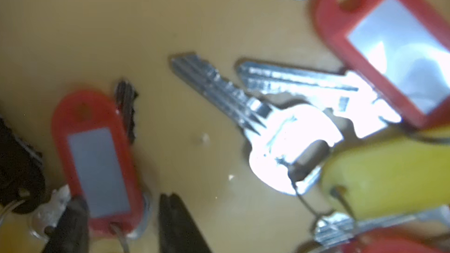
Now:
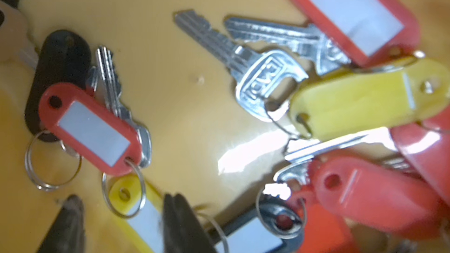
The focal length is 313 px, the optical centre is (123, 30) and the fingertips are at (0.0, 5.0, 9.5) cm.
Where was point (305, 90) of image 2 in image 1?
[341, 157]
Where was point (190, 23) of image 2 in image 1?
[191, 69]
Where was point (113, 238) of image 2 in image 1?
out of view
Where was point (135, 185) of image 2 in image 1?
out of view
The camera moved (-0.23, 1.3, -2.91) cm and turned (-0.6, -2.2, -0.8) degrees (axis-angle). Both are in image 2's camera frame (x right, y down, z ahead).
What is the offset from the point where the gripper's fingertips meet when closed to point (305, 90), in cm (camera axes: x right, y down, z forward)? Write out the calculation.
Same point in image 1: (341, 157)
Lens distortion: small
Without the rotation = (341, 157) rotated by (0.6, 2.2, 0.8) degrees = (357, 160)
Parallax in y = 160 - 90 = 70 px
Pixels from centre = 160 - 30 = 130 px
Depth = (focal length · move down - pixels from centre · move ahead) / parallax = (313 · 1.3 - 130 · (-2.91)) / 70 = (406.9 - (-378.3)) / 70 = 785.2 / 70 = 11.2 cm
Right of the camera = (x - centre x) · depth / focal length = (305 - 123) · 11.2 / 313 = 6.5 cm
Down from the camera = (y - centre y) · depth / focal length = (90 - 30) · 11.2 / 313 = 2.1 cm
Offset = (right, down, depth) - fingertips = (6.5, 2.1, 11.2) - (0.0, 5.0, 9.5) = (6.5, -2.9, 1.7) cm
Would the fingertips close on that exact spot? no
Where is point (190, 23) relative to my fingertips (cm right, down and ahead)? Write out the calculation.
Same point in image 1: (191, 69)
Lens distortion: small
Without the rotation = (191, 69) rotated by (0.6, 2.2, 0.8) degrees = (203, 67)
Parallax in y = 67 - 23 = 44 px
Pixels from centre = 67 - 30 = 37 px
Depth = (focal length · move down - pixels from centre · move ahead) / parallax = (313 · 1.3 - 37 · (-2.91)) / 44 = (406.9 - (-107.67)) / 44 = 514.57 / 44 = 11.7 cm
Right of the camera = (x - centre x) · depth / focal length = (190 - 123) · 11.7 / 313 = 2.5 cm
Down from the camera = (y - centre y) · depth / focal length = (23 - 30) · 11.7 / 313 = -0.3 cm
Offset = (right, down, depth) - fingertips = (2.5, -0.3, 11.7) - (0.0, 5.0, 9.5) = (2.5, -5.3, 2.2) cm
Would the fingertips close on that exact spot? no
